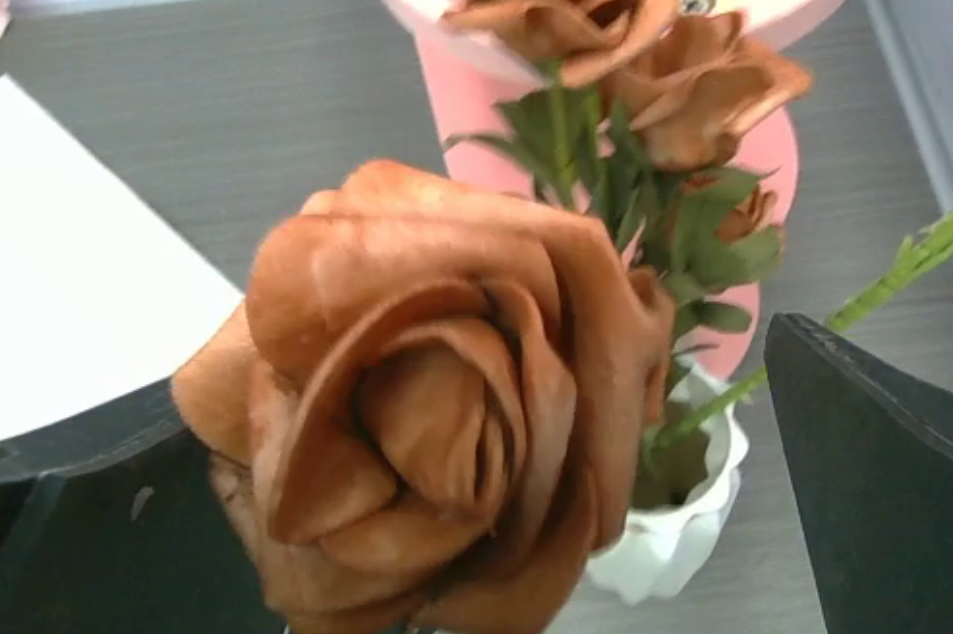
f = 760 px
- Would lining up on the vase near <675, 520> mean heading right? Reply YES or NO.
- YES
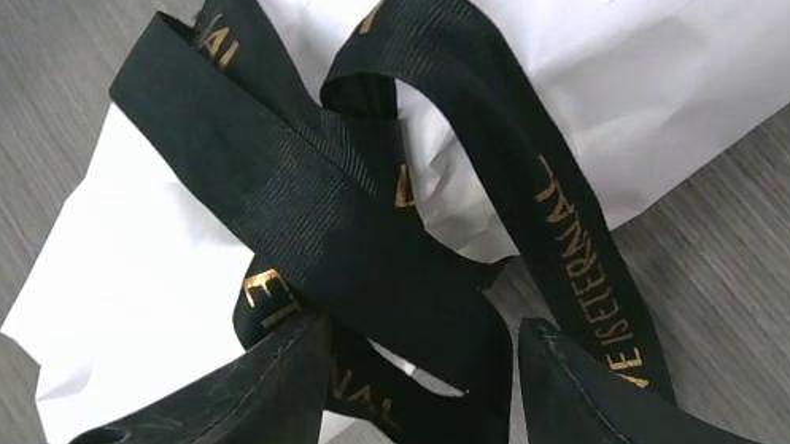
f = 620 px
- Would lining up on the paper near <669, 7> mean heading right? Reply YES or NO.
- YES
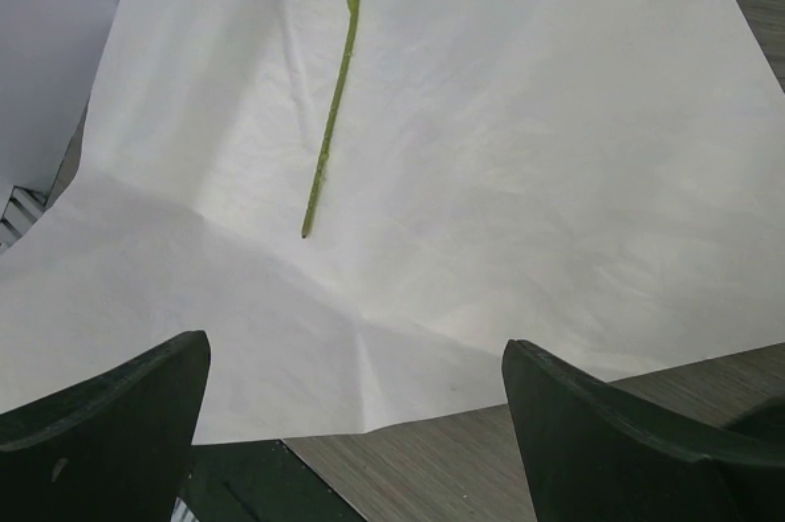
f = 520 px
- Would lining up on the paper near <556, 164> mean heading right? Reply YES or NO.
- YES
